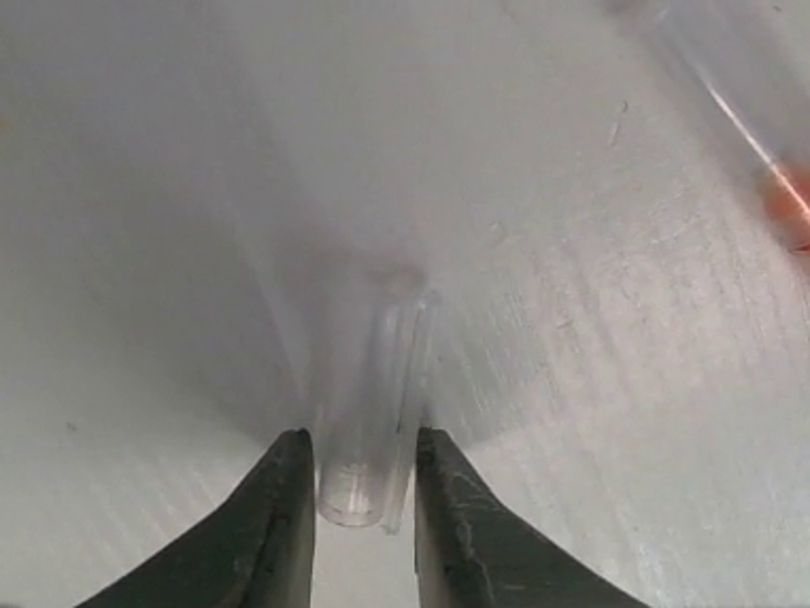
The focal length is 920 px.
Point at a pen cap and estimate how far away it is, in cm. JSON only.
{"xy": [696, 22], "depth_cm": 12.1}
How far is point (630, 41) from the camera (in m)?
0.122
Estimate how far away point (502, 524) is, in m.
0.102
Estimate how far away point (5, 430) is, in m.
0.149
